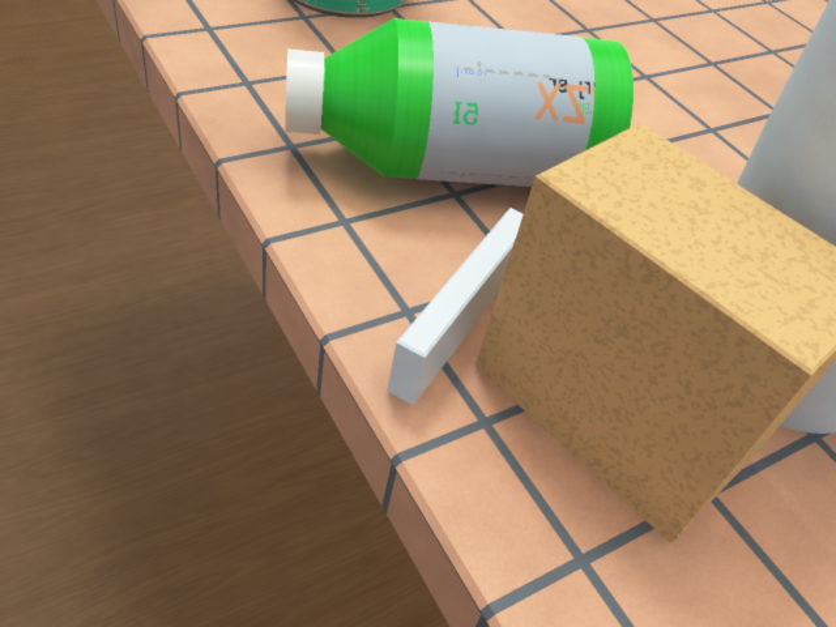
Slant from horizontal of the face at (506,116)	63 deg
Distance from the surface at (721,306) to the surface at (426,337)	84 millimeters
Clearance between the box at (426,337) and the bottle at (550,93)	25 millimeters
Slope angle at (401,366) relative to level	90 deg
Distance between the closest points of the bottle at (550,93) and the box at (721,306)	49 millimeters
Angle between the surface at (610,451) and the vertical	0 deg
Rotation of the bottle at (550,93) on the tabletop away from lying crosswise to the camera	5 deg
